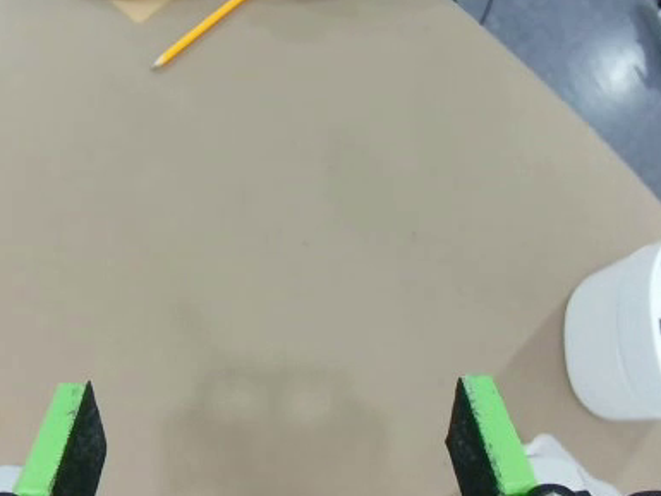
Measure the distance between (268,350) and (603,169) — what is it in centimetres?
35.0

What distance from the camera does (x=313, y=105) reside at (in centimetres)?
53.3

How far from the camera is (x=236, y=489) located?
0.446 metres

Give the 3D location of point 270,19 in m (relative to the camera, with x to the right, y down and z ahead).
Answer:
(-0.054, -0.212, 0.552)

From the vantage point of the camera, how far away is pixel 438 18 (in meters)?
0.572

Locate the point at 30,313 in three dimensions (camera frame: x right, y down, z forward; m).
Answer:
(-0.241, 0.055, 0.462)

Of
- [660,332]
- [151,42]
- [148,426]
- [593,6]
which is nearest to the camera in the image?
[660,332]

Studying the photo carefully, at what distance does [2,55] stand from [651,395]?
0.619 m

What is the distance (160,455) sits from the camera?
0.446m

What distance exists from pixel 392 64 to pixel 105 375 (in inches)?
14.41

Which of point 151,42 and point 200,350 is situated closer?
point 200,350

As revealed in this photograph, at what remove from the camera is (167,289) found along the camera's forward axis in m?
0.479

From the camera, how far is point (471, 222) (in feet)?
1.710

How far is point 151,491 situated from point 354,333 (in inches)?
7.87

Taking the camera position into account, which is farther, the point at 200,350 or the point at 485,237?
the point at 485,237

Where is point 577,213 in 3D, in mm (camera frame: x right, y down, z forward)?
(224, -29, 535)

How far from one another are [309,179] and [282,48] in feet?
0.425

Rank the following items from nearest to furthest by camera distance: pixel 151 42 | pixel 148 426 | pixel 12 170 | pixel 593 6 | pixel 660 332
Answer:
pixel 660 332 < pixel 148 426 < pixel 12 170 < pixel 151 42 < pixel 593 6

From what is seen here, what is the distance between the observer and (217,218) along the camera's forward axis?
1.635 ft

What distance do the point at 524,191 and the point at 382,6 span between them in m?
0.221

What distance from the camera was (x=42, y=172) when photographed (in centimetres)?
49.2

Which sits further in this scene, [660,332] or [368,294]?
[368,294]

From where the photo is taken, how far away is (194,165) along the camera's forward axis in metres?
0.508
